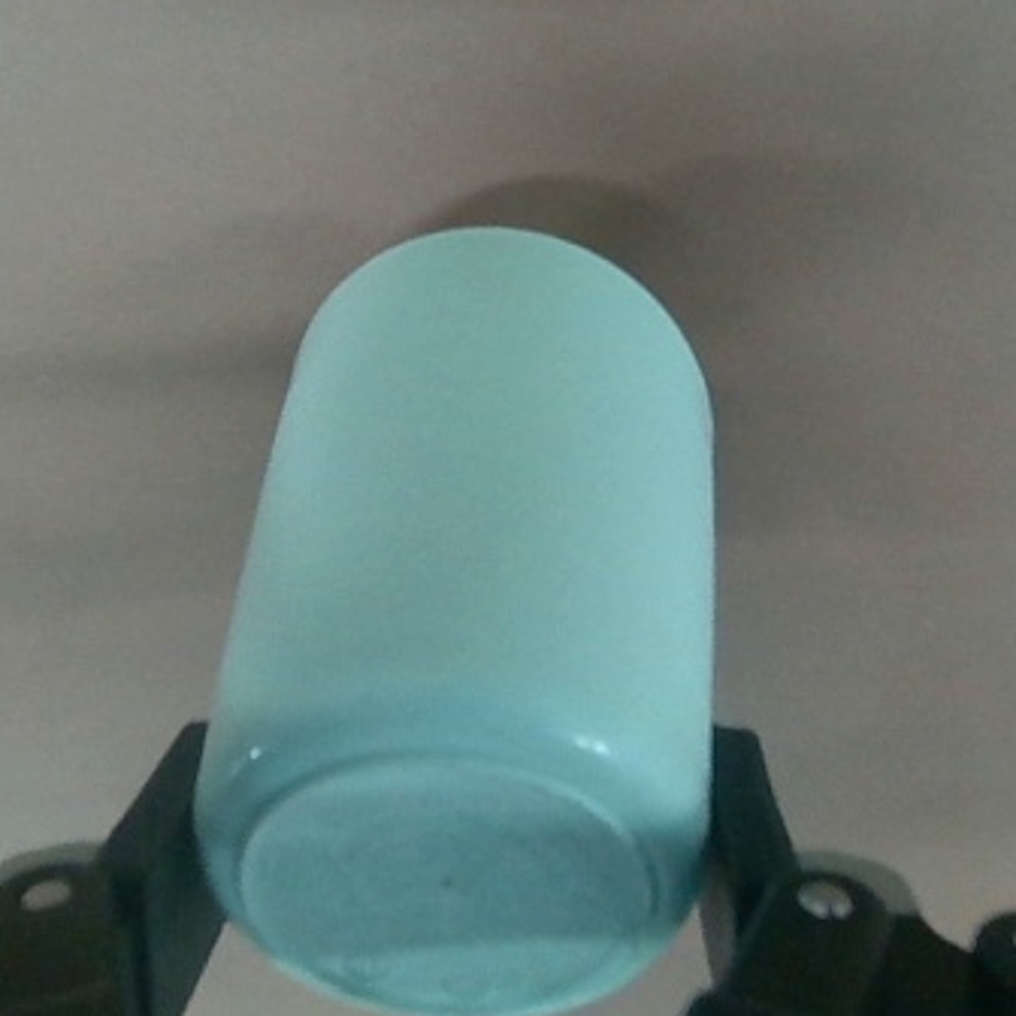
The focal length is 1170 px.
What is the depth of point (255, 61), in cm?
20.3
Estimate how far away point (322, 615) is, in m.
0.130
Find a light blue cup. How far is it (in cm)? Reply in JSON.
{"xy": [458, 775], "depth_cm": 11.9}
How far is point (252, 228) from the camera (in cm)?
21.7
